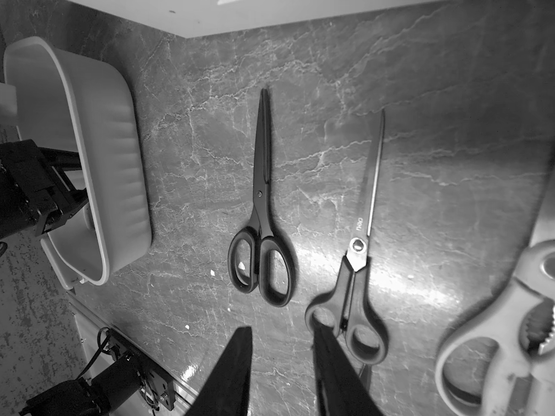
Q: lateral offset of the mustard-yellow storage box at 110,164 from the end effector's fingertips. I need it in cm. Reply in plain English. 17.8 cm to the left, approximately.
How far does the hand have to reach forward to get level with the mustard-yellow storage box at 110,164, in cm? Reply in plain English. About 17.6 cm.
